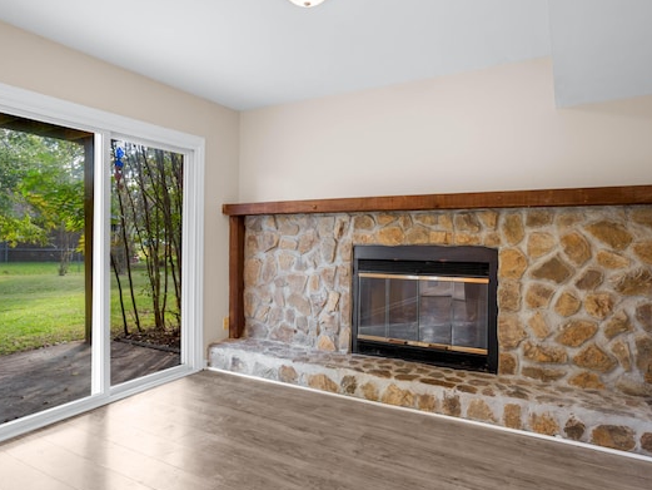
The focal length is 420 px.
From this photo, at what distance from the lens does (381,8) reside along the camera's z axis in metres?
2.22

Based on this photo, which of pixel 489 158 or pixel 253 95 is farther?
pixel 253 95

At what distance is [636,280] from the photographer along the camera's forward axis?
2622mm

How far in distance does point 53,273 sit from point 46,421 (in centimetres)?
92

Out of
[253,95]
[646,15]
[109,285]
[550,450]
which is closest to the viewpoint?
[646,15]

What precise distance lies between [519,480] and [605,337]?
116cm

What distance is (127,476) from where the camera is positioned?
1977mm

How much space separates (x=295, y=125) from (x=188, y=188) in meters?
1.11

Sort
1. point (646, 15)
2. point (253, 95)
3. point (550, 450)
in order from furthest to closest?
1. point (253, 95)
2. point (550, 450)
3. point (646, 15)

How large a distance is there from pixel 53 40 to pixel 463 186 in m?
2.88

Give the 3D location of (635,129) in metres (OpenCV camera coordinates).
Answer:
(1.89, -0.71, 2.65)

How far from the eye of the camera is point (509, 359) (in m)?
2.91

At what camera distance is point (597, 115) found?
2725mm

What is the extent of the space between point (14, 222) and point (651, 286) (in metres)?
3.86

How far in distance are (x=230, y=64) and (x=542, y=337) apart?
9.27ft

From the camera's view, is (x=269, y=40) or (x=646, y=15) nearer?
(x=646, y=15)

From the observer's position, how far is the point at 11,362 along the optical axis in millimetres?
2488

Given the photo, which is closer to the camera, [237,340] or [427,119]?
[427,119]

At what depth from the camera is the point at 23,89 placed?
7.67 ft

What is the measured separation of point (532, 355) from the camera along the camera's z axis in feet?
9.34

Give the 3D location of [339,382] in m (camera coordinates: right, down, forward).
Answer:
(0.10, 1.01, 3.06)

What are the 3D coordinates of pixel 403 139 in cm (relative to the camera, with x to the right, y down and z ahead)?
(60, -82, 328)

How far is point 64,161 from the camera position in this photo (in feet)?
8.79
